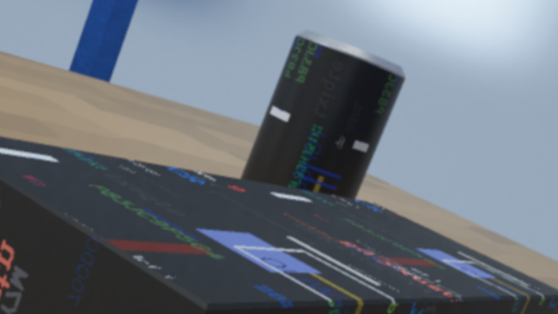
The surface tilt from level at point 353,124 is 90°.
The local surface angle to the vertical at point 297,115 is 0°.
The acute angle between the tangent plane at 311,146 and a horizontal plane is 90°.
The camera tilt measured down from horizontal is 6°.
